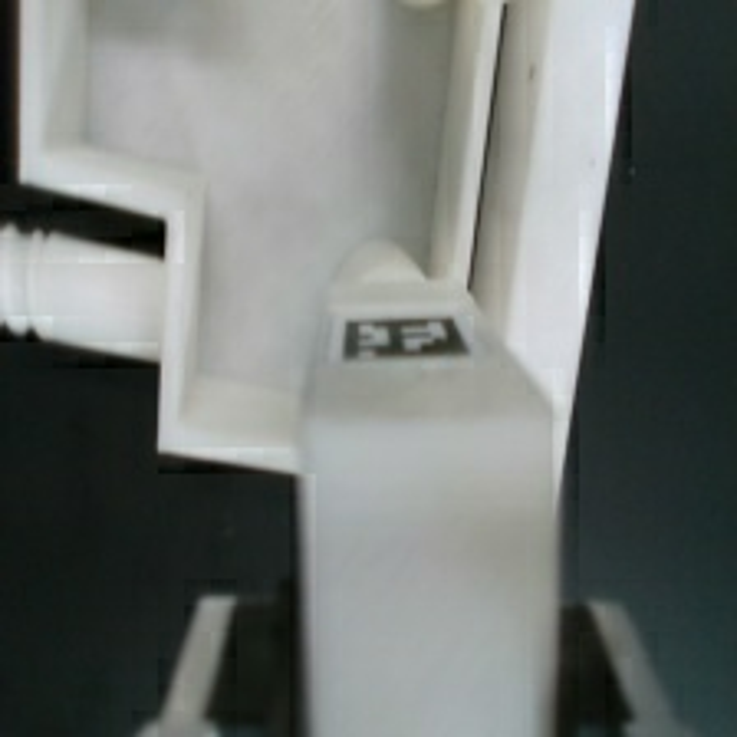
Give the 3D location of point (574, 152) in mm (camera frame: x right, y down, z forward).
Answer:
(47, -28, 123)

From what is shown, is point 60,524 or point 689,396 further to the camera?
point 689,396

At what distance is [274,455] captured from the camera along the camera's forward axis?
133 millimetres

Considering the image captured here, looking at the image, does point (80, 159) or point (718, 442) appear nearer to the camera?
point (80, 159)

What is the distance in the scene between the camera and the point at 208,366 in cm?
14.7

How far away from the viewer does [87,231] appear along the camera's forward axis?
0.452 ft

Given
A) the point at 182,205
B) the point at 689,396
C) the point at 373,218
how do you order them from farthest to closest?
the point at 689,396
the point at 373,218
the point at 182,205

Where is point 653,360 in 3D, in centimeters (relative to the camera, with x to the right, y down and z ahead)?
(8.9, 0.0, 16.7)

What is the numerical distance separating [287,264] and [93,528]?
0.232ft

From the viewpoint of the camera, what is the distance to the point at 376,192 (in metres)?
0.15

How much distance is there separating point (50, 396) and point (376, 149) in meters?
0.10

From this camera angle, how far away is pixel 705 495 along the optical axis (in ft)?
0.58

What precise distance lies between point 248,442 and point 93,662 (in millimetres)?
69

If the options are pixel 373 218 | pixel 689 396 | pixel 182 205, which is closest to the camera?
pixel 182 205

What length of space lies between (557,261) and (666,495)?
0.08 metres

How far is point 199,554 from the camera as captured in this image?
15.6 cm

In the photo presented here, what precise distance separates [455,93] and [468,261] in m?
0.03

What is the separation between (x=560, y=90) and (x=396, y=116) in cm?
4.3

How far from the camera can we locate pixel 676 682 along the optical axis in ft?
0.62

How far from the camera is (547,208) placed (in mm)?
124

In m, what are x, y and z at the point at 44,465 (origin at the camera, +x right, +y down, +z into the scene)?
(-0.092, 0.016, 0.146)

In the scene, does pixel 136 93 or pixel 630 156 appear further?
pixel 630 156

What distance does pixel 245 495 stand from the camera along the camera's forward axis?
155 mm
